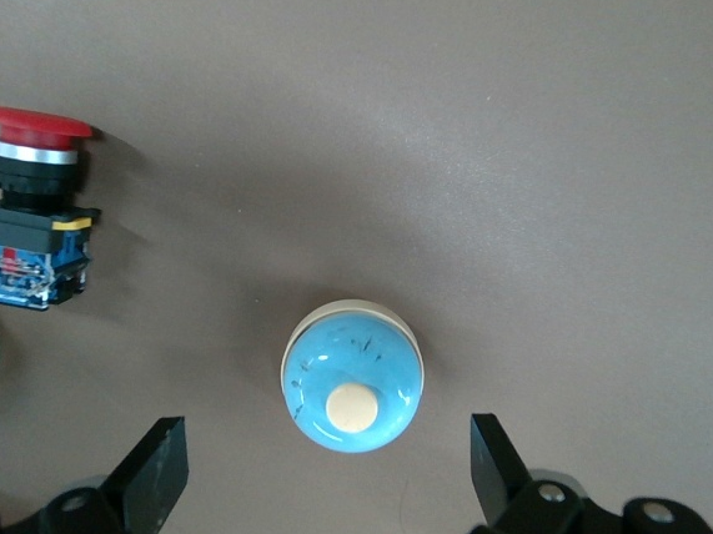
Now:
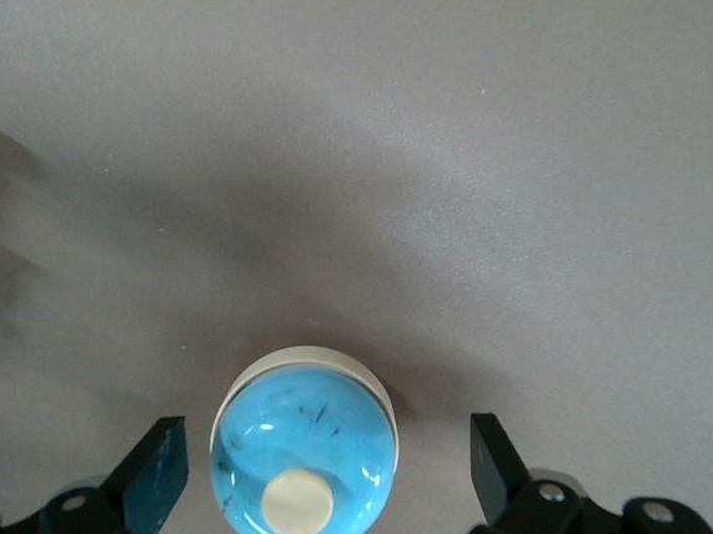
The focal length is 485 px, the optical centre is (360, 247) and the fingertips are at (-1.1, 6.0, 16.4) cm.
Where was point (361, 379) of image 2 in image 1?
[395, 323]
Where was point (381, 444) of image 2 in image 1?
[411, 371]
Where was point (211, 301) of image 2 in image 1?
[277, 265]
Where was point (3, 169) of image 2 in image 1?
[120, 166]
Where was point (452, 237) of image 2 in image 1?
[464, 213]
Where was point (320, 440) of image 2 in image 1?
[367, 364]
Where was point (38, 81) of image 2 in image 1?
[145, 99]
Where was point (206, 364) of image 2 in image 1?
[275, 314]
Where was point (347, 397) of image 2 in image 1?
[386, 334]
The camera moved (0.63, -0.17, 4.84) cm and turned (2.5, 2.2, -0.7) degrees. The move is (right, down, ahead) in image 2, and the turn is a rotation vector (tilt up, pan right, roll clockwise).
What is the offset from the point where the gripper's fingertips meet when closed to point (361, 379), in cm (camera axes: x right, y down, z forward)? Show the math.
Match in image 1: (395, 323)
Lens distortion: small
With the camera's turn undone = (395, 323) rotated by (-2.5, -2.2, 0.7) degrees = (375, 345)
Parallax in y = 345 - 379 = -34 px
Pixels from centre = 345 - 247 = 98 px
Depth = (focal length * move down - pixels from centre * move ahead) / parallax = (485 * (-0.17) - 98 * 4.84) / (-34) = (-82.45 - 474.32) / (-34) = -556.77 / (-34) = 16.4 cm
Right of the camera = (x - centre x) * depth / focal length = (361 - 360) * 16.4 / 485 = 0.0 cm
Down from the camera = (y - centre y) * depth / focal length = (379 - 247) * 16.4 / 485 = 4.5 cm
Offset = (right, down, depth) - fingertips = (0.0, 4.5, 16.4) - (-1.1, 6.0, 16.4) = (1.1, -1.5, 0.0) cm
Would closing now pinch that exact spot? maybe
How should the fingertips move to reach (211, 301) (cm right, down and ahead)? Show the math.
Match in image 1: (277, 265)
Lens distortion: small
With the camera's turn undone = (277, 265) rotated by (-2.5, -2.2, 0.7) degrees = (257, 285)
Parallax in x = 257 - 211 = 46 px
Pixels from centre = 257 - 360 = -103 px
Depth = (focal length * move right - pixels from centre * move ahead) / parallax = (485 * 0.63 - (-103) * 4.84) / 46 = (305.55 - (-498.52)) / 46 = 804.07 / 46 = 17.5 cm
Right of the camera = (x - centre x) * depth / focal length = (211 - 360) * 17.5 / 485 = -5.4 cm
Down from the camera = (y - centre y) * depth / focal length = (301 - 247) * 17.5 / 485 = 1.9 cm
Offset = (right, down, depth) - fingertips = (-5.4, 1.9, 17.5) - (-1.1, 6.0, 16.4) = (-4.3, -4.1, 1.1) cm
Would closing now pinch that exact spot? no
